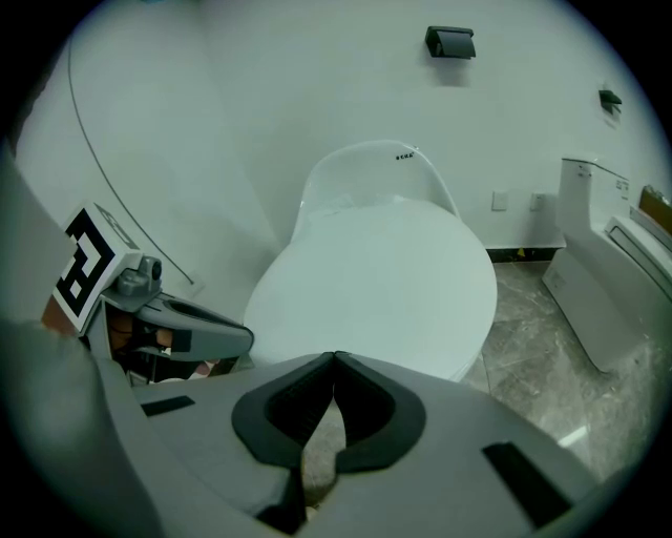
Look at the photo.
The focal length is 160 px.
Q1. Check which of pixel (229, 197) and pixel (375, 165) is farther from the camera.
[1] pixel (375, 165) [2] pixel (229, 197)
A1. [2] pixel (229, 197)

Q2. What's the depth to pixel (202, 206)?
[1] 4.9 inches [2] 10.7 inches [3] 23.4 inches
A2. [3] 23.4 inches

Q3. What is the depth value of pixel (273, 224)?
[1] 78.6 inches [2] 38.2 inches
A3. [2] 38.2 inches

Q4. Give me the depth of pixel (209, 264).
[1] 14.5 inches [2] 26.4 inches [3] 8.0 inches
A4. [2] 26.4 inches

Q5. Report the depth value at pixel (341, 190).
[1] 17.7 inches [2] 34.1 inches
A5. [1] 17.7 inches

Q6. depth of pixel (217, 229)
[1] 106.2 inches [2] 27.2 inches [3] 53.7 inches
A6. [2] 27.2 inches

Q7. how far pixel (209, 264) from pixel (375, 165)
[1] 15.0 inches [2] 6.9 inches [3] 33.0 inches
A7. [3] 33.0 inches

